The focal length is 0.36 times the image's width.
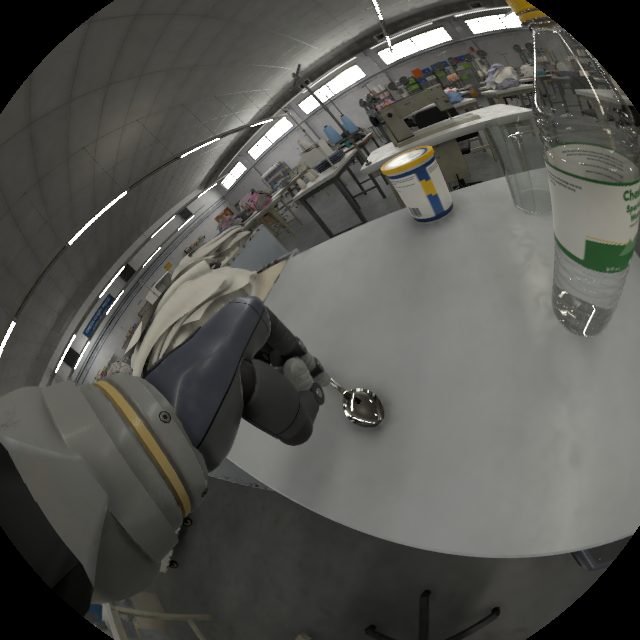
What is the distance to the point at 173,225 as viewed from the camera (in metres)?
11.47

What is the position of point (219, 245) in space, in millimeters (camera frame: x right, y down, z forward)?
(-675, -500, 1382)

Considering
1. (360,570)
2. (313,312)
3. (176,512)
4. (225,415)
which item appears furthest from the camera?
(360,570)

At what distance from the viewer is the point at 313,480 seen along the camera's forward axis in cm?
21.7

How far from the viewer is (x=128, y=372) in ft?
12.36

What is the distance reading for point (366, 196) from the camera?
3080 millimetres

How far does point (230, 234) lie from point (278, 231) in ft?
14.00

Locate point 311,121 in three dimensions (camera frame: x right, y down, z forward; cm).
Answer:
(-44.4, -1037.6, 881.5)

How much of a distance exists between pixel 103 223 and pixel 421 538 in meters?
9.61

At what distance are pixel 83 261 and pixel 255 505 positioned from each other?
9.86 m

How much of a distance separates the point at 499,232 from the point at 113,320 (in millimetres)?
13657

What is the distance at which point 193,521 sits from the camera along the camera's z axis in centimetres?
115.6

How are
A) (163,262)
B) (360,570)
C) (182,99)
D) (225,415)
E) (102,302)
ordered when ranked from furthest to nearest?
(163,262) > (102,302) > (182,99) > (360,570) > (225,415)

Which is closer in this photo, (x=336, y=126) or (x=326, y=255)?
(x=326, y=255)

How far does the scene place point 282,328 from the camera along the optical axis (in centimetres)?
15.1

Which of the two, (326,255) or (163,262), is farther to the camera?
(163,262)

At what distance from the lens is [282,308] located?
53.8cm

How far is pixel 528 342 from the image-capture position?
0.520 feet

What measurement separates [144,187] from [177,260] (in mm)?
6222

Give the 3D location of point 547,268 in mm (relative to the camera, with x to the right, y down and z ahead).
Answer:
(274, -62, 174)

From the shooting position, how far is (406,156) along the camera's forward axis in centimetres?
32.8

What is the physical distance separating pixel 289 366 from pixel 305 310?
32.0 cm

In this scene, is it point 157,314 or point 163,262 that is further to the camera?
point 163,262
